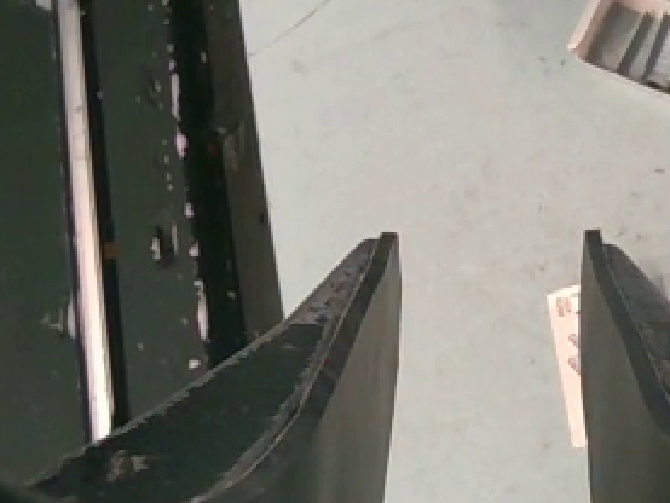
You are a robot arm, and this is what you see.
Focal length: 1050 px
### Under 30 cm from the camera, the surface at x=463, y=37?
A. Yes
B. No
B. No

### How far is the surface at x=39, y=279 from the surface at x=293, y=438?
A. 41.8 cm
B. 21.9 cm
A. 41.8 cm

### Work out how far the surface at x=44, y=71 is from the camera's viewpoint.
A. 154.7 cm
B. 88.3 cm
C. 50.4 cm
C. 50.4 cm

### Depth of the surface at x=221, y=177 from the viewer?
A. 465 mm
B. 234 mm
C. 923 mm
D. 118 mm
A. 465 mm

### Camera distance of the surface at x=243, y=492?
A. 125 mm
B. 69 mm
B. 69 mm

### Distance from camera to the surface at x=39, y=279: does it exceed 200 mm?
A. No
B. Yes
B. Yes

